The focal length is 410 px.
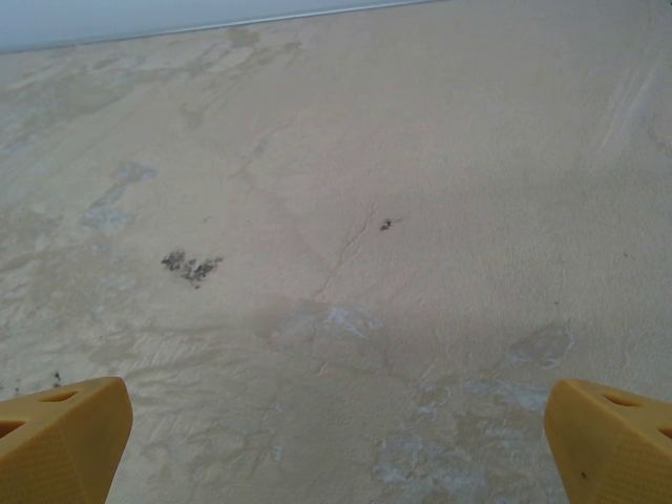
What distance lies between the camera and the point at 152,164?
26.2 centimetres

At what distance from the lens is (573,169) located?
215mm

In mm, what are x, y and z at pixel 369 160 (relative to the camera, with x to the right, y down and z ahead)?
(20, -51, 238)

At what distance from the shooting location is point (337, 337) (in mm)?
172

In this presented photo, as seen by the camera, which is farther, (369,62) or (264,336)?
(369,62)

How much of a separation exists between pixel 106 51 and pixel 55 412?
39.8cm

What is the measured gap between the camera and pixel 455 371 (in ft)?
0.52

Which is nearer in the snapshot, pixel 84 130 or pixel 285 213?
pixel 285 213

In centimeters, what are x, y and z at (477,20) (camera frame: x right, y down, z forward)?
(11.4, -18.2, 32.5)

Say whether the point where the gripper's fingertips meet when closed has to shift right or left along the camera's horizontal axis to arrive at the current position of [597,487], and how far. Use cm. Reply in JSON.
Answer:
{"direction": "right", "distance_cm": 4.9}

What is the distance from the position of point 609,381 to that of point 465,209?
96 mm

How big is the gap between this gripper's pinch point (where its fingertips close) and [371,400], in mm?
67

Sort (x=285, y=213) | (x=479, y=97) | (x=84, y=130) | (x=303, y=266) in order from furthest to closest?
(x=84, y=130)
(x=479, y=97)
(x=285, y=213)
(x=303, y=266)

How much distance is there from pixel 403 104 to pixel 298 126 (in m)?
0.07

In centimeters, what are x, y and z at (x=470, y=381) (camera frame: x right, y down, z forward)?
(5.2, 5.0, 15.4)

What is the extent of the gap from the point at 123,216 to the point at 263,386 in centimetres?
13.7

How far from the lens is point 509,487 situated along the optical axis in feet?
0.43

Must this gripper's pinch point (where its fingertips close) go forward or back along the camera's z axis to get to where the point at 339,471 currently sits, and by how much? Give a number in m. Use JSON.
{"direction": "forward", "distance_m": 0.048}

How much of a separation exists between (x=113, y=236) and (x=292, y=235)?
101 millimetres

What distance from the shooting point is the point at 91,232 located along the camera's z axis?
0.752 ft

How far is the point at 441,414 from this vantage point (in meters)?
0.15

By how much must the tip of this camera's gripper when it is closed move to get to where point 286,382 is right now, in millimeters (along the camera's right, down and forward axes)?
(-19, 19, 69)

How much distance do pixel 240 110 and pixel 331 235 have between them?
136 millimetres

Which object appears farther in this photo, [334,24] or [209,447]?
[334,24]

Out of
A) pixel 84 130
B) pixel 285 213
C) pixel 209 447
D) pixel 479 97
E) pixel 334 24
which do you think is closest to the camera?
pixel 209 447

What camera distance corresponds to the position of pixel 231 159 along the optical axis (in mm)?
255

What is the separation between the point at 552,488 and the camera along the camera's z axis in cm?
13.1
